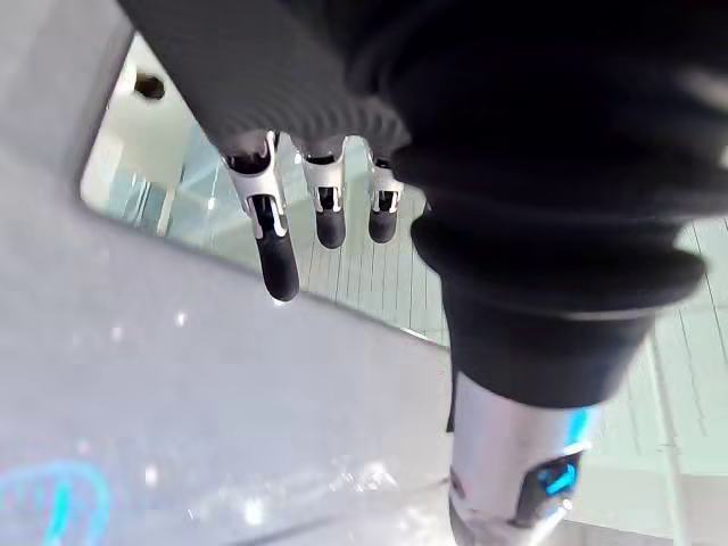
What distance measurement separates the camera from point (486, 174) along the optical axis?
0.053m

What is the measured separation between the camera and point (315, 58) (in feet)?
0.218

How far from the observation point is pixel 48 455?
15.2cm

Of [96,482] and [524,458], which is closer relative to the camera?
[524,458]

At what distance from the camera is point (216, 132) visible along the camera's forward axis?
96 millimetres

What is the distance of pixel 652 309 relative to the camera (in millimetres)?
56

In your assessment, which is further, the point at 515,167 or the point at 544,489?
the point at 544,489

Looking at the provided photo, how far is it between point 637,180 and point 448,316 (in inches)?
1.60

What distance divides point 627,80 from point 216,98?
0.264 feet

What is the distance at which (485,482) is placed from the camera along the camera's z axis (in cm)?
10.2

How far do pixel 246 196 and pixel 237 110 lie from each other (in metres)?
0.058

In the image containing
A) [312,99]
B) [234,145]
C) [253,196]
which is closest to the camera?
[312,99]

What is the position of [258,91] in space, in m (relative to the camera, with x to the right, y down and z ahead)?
(-0.026, -0.044, 0.079)

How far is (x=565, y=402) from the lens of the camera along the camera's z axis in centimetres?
7.5

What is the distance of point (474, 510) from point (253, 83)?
0.132m

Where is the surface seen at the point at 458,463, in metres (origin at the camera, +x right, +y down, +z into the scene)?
(0.027, 0.055, 0.107)

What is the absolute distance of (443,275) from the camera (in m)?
0.066

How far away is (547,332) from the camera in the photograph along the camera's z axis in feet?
0.208

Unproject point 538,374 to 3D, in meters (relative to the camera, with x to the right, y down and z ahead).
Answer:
(0.033, 0.018, 0.069)

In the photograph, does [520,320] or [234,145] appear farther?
[234,145]

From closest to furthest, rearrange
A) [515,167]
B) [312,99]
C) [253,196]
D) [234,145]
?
[515,167]
[312,99]
[234,145]
[253,196]

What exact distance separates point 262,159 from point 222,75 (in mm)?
47

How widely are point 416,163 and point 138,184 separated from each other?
0.200 metres
